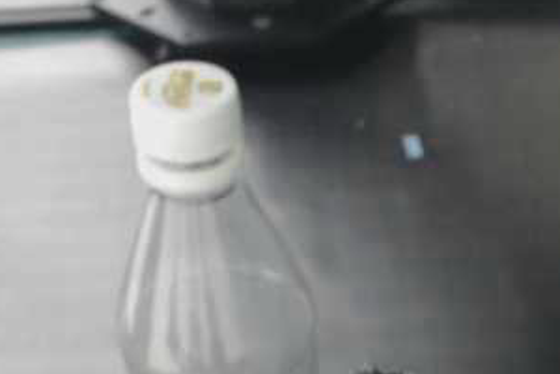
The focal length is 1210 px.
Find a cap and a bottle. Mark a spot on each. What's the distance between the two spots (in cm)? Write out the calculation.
Cap: at (185, 109), depth: about 33.8 cm
Bottle: at (215, 309), depth: about 38.1 cm
Gap in the image plane: about 5.4 cm
Depth gap = 38.1 - 33.8 = 4.3 cm
Total distance = sqrt(gap in the image plane^2 + depth gap^2) = sqrt(5.4^2 + 4.3^2) = 6.9 cm
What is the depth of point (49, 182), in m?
0.650
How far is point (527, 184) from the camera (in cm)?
62.3
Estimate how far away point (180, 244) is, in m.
0.368
